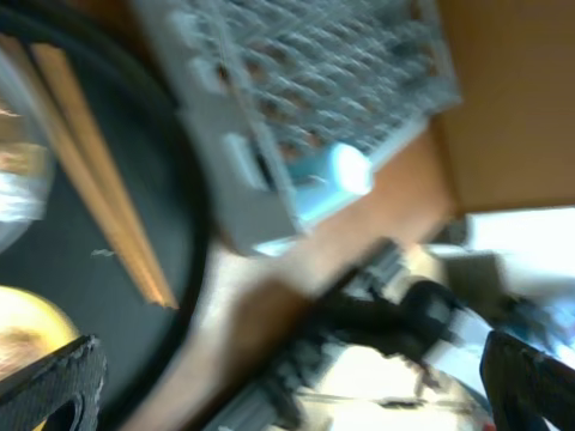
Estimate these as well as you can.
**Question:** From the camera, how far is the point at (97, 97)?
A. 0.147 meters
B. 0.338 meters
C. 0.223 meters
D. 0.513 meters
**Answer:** B. 0.338 meters

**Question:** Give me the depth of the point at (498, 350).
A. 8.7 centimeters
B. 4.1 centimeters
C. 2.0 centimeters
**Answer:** A. 8.7 centimeters

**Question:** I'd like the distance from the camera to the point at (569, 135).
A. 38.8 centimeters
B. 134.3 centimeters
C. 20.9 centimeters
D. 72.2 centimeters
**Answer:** D. 72.2 centimeters

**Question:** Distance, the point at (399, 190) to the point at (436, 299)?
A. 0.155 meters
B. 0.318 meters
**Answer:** B. 0.318 meters

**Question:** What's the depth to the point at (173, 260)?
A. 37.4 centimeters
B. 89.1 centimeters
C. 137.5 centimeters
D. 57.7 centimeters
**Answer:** A. 37.4 centimeters

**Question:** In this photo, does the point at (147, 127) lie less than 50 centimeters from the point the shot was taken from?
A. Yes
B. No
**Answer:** A. Yes

